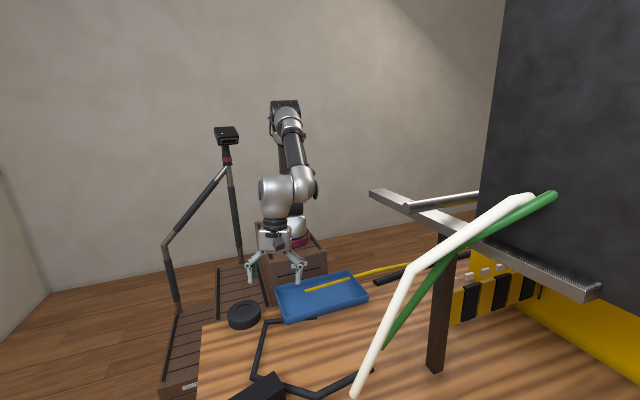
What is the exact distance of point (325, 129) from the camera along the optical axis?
290.2 centimetres

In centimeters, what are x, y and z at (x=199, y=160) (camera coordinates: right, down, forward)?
(-115.0, -37.7, 256.2)

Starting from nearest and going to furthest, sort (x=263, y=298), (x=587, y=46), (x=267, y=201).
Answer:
(x=587, y=46), (x=267, y=201), (x=263, y=298)

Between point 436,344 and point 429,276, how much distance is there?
0.292 meters

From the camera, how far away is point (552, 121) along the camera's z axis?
1.403 feet

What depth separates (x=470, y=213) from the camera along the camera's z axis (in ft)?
12.714

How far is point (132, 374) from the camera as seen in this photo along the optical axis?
5.272 feet

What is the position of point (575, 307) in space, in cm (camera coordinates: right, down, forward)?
(77.6, 32.7, 81.5)

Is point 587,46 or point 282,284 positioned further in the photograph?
point 282,284

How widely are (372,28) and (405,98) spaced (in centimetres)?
82.4

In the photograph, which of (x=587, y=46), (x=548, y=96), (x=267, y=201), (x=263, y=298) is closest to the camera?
(x=587, y=46)

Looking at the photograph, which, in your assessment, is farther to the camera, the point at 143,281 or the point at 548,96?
the point at 143,281

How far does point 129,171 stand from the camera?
7.851ft

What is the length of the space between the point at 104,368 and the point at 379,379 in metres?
1.827

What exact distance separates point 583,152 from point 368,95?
9.161ft

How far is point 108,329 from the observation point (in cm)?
196.9

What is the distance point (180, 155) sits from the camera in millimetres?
2496

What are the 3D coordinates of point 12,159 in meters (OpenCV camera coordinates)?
(-2.413, -0.318, 2.106)

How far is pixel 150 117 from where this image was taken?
7.673 feet

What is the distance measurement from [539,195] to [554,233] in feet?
0.219

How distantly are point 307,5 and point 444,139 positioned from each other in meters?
2.237

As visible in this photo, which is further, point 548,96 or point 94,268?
point 94,268

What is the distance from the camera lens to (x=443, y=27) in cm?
305.2
